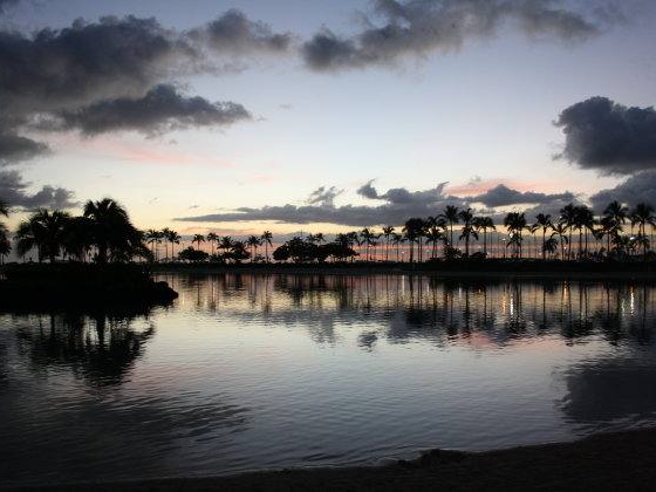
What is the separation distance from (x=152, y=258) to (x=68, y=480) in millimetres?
40035

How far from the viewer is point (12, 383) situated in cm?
1583

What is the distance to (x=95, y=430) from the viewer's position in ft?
37.5

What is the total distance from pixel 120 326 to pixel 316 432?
20.9 metres

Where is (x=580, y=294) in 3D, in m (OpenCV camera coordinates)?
(23.78, 4.59, 51.78)

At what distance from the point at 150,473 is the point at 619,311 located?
1360 inches

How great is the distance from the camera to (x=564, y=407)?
13002mm

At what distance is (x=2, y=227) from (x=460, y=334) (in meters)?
29.0

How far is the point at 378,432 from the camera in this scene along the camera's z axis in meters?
11.2

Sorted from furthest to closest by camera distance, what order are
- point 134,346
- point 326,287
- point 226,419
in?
point 326,287
point 134,346
point 226,419

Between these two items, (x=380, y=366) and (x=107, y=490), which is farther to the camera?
(x=380, y=366)

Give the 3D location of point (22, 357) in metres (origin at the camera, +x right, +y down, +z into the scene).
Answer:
(-10.73, 3.94, 19.84)

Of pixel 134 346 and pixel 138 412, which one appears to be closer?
pixel 138 412

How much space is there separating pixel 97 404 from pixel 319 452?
6366 millimetres

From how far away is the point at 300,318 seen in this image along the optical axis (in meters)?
32.6

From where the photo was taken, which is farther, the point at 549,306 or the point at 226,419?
the point at 549,306

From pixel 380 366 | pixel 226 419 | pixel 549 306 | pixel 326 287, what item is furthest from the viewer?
pixel 326 287

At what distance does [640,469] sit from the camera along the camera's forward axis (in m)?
8.32

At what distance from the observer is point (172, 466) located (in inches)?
372

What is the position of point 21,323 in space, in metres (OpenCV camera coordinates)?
(-16.23, 4.14, 29.91)

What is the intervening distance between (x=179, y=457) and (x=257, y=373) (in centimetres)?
726

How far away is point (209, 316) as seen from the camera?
3369 centimetres

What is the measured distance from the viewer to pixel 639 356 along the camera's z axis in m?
19.4
